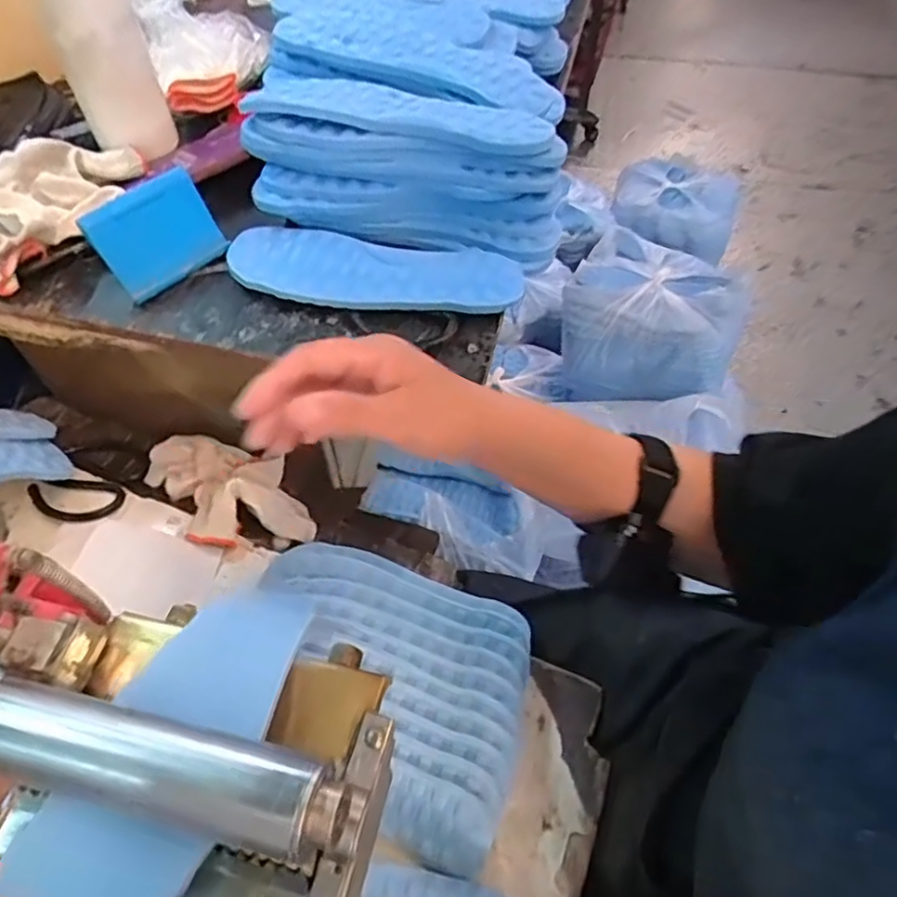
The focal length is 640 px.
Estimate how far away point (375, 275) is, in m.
0.53
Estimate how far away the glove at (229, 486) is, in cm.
62.9
